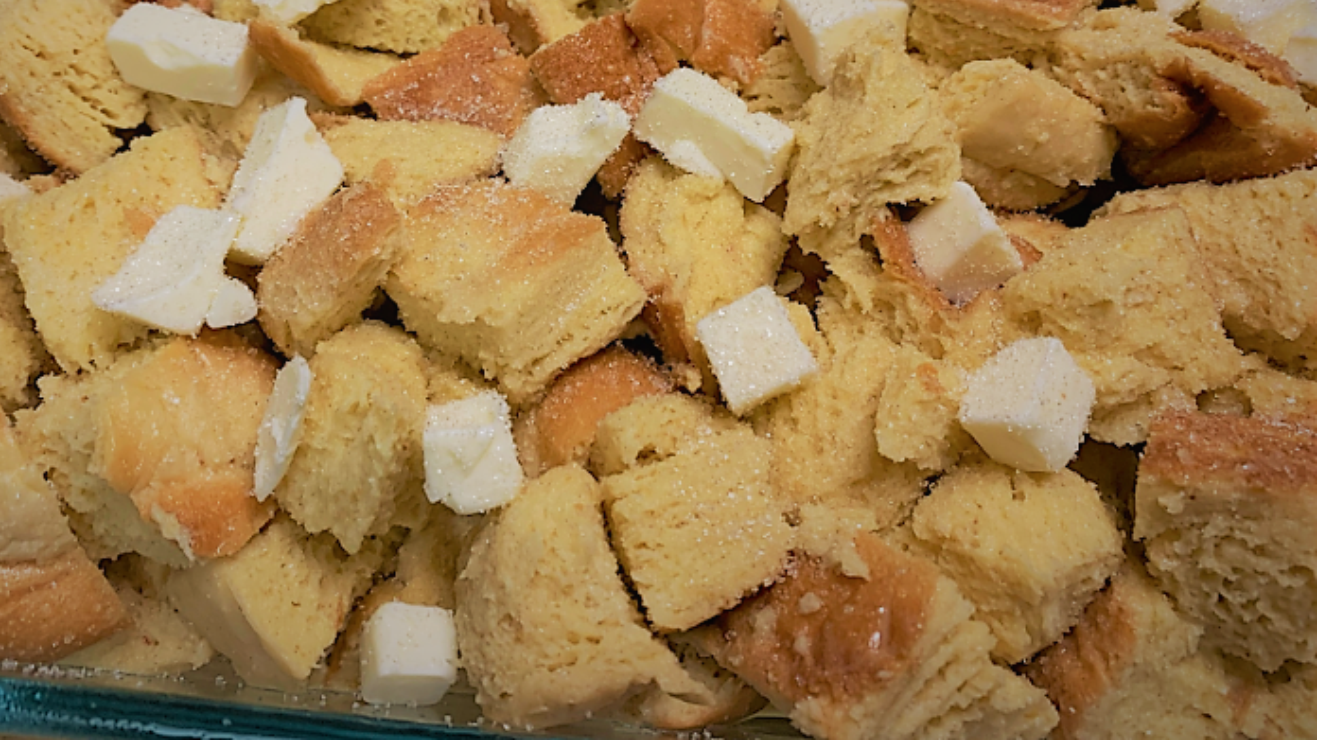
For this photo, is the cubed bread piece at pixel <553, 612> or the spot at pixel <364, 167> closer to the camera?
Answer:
The cubed bread piece at pixel <553, 612>, I think.
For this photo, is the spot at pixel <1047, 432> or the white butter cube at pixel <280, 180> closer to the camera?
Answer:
The spot at pixel <1047, 432>, I think.
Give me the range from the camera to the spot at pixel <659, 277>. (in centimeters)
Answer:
Looks like 28.9 cm.
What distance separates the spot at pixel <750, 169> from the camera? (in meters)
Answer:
Around 0.295 m.
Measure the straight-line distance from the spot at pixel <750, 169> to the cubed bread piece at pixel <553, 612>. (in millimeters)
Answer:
approx 93 mm
